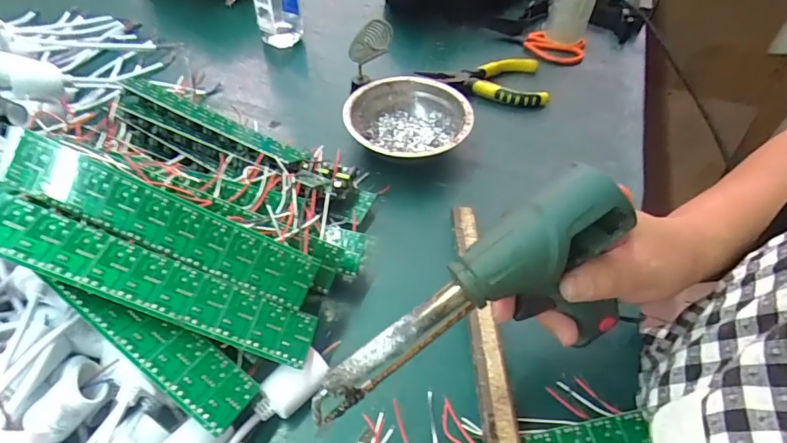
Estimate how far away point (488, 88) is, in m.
0.530
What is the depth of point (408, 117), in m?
0.459
